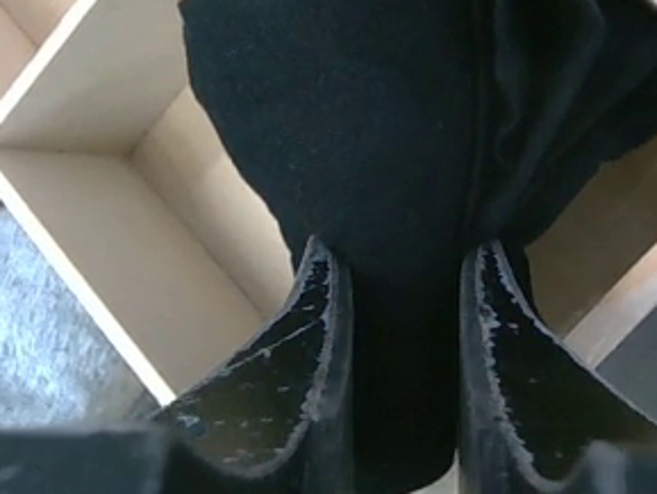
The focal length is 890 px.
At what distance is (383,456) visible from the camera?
0.463 feet

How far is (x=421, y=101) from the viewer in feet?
0.43

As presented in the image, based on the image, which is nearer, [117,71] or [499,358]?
[499,358]

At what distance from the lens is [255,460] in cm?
6.9

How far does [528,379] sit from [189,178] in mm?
143

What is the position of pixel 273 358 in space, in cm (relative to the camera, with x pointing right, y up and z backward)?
(-0.5, -1.1, -9.7)

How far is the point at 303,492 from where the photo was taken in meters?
0.06

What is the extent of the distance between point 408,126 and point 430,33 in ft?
0.05

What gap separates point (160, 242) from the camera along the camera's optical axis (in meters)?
0.21

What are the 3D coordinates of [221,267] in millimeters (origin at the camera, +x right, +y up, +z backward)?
(-24, -4, -216)

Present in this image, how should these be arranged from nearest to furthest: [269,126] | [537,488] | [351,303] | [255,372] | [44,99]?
[537,488] → [255,372] → [351,303] → [269,126] → [44,99]

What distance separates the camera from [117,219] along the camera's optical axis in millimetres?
200

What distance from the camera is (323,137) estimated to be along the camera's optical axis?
13.6 cm

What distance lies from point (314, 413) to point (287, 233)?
65mm

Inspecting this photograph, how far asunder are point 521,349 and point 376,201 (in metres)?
0.04

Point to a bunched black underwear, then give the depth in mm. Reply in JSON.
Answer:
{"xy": [373, 96], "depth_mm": 133}

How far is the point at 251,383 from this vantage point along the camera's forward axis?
0.09m
